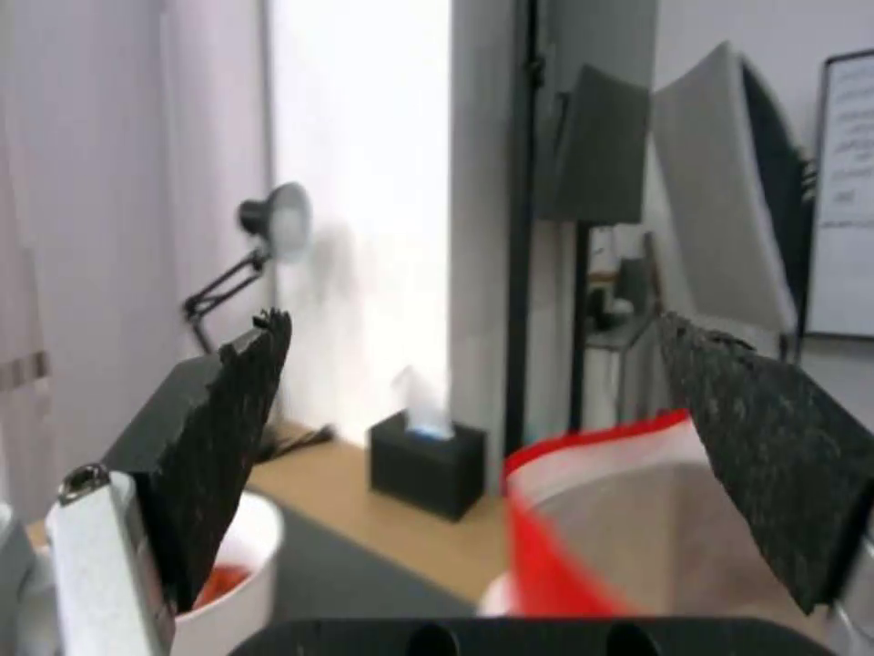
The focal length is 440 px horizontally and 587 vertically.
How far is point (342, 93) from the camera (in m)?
0.988
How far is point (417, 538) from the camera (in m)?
0.750
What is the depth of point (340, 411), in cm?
109.0
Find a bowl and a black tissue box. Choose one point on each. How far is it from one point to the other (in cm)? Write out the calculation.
Bowl: pixel (217, 627), depth ≈ 47.4 cm
Black tissue box: pixel (438, 475), depth ≈ 78.7 cm
Offset in the image plane ≈ 24.3 cm
Depth offset = 78.7 - 47.4 = 31.3 cm
Total distance = √(offset in the image plane² + depth offset²) = √(24.3² + 31.3²) = 39.6 cm
